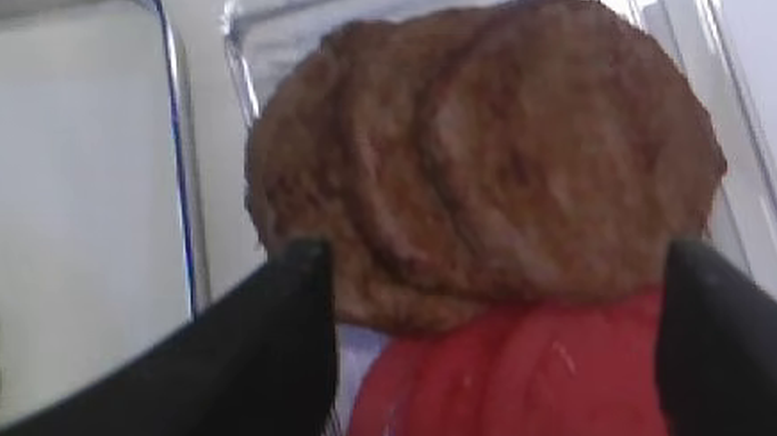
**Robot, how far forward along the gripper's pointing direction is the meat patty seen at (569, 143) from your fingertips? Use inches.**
Around 4.4 inches

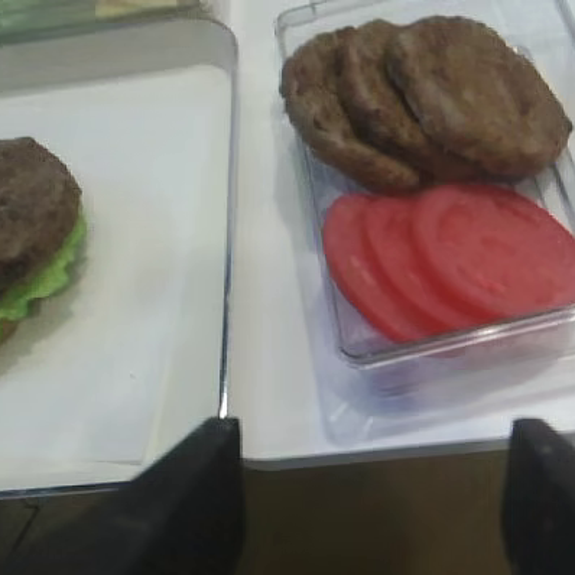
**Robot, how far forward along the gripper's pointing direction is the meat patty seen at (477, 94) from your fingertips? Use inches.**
Around 8.8 inches

